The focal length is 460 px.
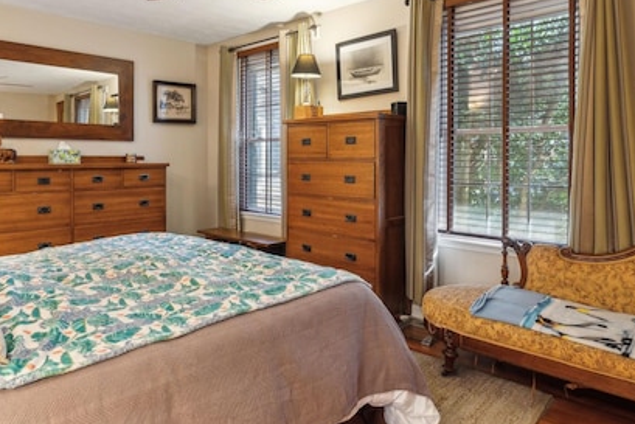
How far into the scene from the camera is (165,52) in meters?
4.83

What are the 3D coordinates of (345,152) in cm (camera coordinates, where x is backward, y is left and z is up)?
(-352, -20, 46)

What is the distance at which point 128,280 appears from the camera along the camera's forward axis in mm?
2018

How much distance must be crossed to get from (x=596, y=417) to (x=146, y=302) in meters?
2.24

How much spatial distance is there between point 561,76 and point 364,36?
157 cm

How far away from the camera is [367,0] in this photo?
385cm

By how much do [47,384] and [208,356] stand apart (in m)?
0.44

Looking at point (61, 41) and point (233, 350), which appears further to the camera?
point (61, 41)

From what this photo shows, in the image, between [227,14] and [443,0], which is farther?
[227,14]

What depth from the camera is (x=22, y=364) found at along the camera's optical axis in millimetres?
1205

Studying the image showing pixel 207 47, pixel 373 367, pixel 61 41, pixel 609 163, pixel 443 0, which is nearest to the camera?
pixel 373 367

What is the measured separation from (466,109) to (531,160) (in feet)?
1.94

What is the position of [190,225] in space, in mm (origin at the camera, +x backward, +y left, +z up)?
(-5271, 1478, -150)

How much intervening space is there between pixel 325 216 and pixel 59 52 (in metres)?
2.89

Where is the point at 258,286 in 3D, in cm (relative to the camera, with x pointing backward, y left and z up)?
(-196, 25, -31)

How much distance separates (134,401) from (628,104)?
9.41 ft

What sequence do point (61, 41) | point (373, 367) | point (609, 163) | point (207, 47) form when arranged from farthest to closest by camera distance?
point (207, 47) → point (61, 41) → point (609, 163) → point (373, 367)

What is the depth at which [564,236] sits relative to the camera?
3.12m

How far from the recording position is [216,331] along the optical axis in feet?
5.00

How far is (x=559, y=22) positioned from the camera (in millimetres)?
3011

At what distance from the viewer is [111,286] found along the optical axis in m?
1.93

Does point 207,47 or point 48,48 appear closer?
point 48,48

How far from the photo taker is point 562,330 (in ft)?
8.00
